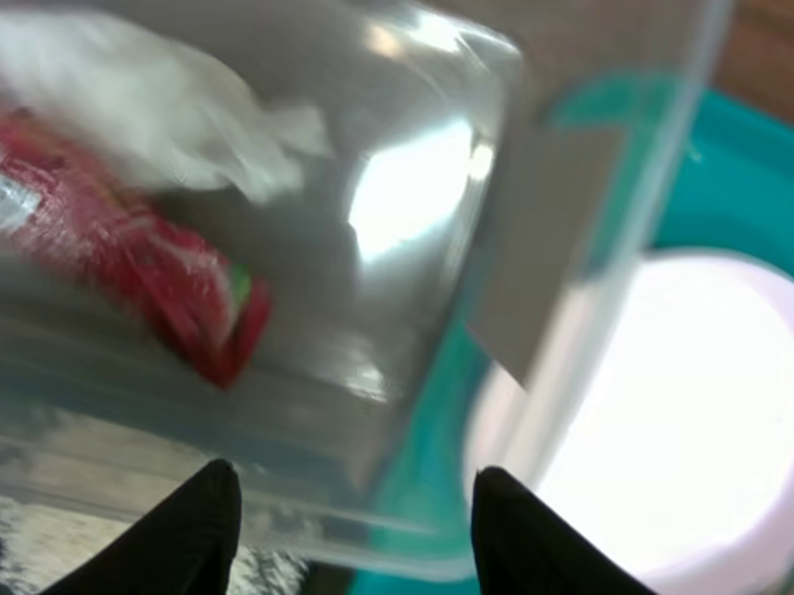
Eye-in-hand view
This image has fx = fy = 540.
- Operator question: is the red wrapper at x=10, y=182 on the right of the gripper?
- No.
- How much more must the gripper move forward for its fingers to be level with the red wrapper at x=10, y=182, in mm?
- Approximately 122 mm.
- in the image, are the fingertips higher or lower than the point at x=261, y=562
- Higher.
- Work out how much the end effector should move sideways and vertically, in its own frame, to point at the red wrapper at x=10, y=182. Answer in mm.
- Left by 127 mm, up by 25 mm.
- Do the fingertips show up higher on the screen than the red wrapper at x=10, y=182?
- No.
